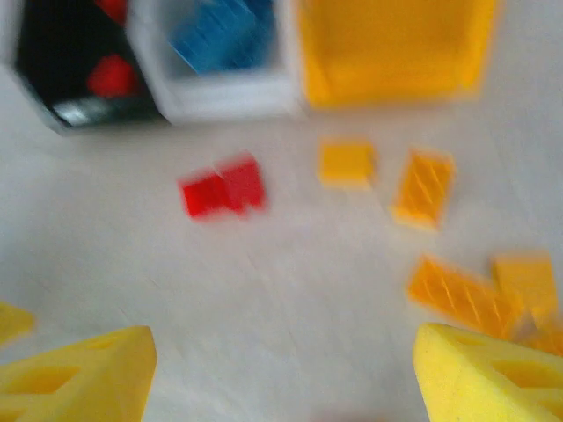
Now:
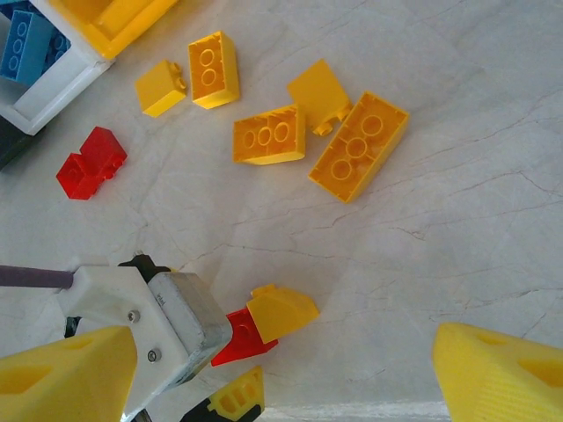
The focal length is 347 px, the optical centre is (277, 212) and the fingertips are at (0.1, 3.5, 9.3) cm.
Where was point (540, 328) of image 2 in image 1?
out of view
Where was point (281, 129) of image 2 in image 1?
[486, 309]
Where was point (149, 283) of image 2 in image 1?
out of view
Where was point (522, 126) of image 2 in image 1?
out of view
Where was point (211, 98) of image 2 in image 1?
[409, 216]
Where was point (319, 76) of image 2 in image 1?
[538, 275]
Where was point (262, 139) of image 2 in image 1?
[455, 300]
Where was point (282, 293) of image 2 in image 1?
out of view
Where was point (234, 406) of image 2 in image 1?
out of view
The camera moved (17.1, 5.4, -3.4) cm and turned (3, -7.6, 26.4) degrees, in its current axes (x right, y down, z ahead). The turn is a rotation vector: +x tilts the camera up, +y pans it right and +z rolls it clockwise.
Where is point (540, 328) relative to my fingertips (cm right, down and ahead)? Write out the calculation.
Match in image 1: out of view, so can't triangulate
Depth: about 18.6 cm
Right of the camera: about 14.3 cm
Down from the camera: about 6.3 cm
From the fingertips = (right, down, depth) - fingertips = (14.3, 6.3, 18.6) - (0.1, 3.5, 9.3) = (14.2, 2.8, 9.3) cm
Between the fingers? no
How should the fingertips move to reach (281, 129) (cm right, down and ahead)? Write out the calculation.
Match in image 1: (486, 309)
Lens distortion: small
Without the rotation = (486, 309) rotated by (-3, 7.6, -26.4) degrees = (585, 213)
Shift in x = 585 - 281 = 304 px
Pixels from centre = 585 - 277 = 308 px
Depth = (focal length * move right - pixels from centre * move ahead) / shift = (347 * 17.1 - 308 * (-3.4)) / 304 = (5933.7 - (-1047.2)) / 304 = 6980.9 / 304 = 23.0 cm
Right of the camera = (x - centre x) * depth / focal length = (281 - 277) * 23.0 / 347 = 0.3 cm
Down from the camera = (y - centre y) * depth / focal length = (129 - 212) * 23.0 / 347 = -5.5 cm
From the fingertips = (right, down, depth) - fingertips = (0.3, -5.5, 23.0) - (0.1, 3.5, 9.3) = (0.2, -9.0, 13.7) cm
Between the fingers? no
